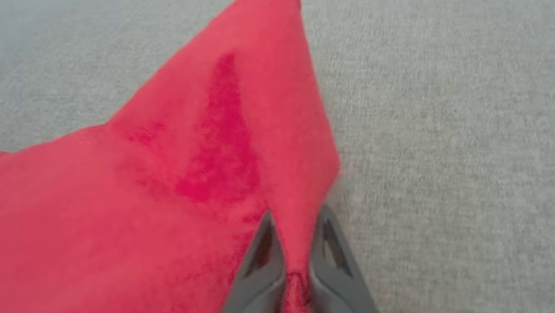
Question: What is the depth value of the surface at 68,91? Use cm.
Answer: 22.6 centimetres

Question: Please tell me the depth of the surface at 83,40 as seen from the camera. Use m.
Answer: 0.267 metres

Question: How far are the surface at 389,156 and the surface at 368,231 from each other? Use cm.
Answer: 3.5 centimetres

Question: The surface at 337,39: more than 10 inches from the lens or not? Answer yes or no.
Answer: no

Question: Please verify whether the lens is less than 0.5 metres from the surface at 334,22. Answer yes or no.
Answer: yes

